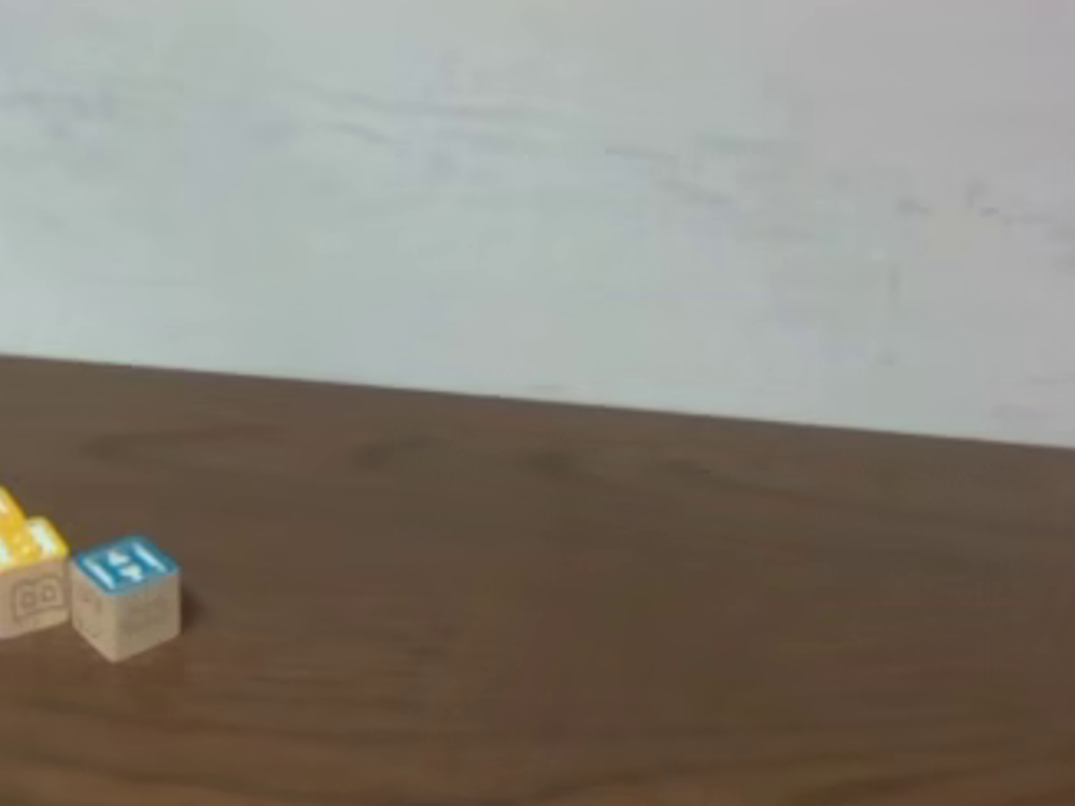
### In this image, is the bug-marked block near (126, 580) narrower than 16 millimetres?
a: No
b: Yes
a: No

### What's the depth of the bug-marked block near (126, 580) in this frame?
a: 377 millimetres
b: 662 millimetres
a: 377 millimetres

